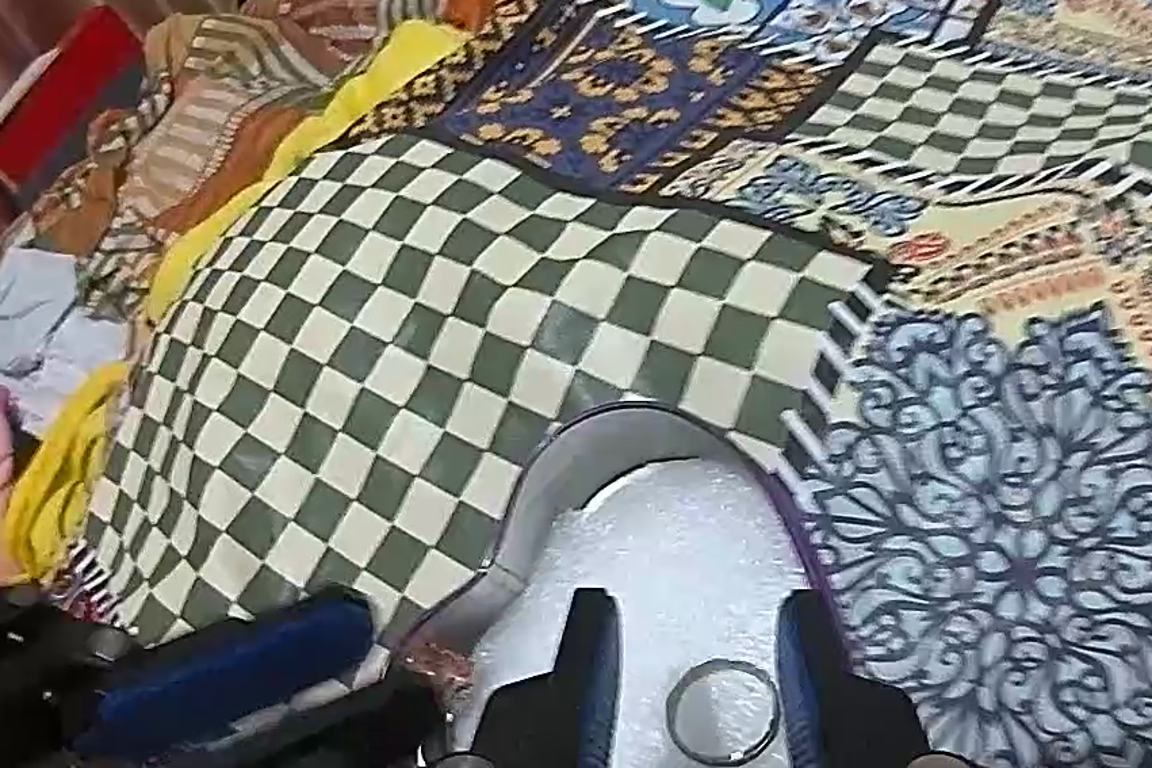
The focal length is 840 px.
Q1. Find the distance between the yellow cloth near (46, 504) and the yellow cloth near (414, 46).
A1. Approx. 42.4 centimetres

